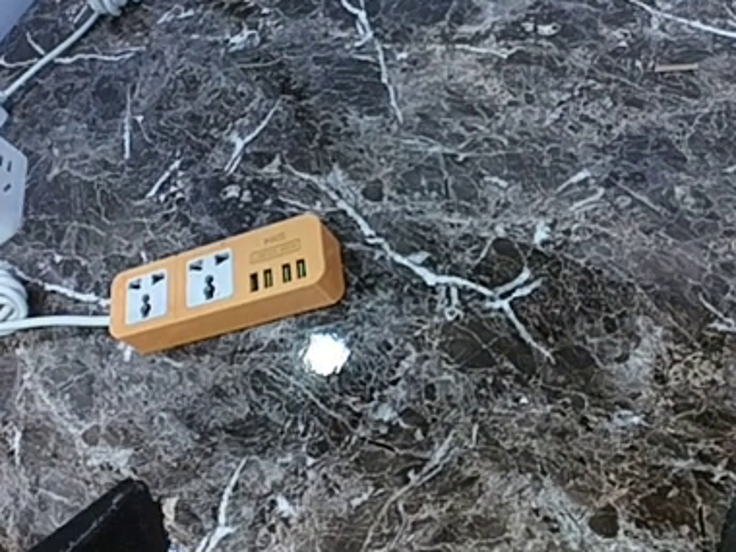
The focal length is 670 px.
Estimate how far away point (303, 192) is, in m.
0.448
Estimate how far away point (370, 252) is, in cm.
41.1
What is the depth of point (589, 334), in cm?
35.2
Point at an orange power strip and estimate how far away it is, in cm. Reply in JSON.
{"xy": [277, 270], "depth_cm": 38.4}
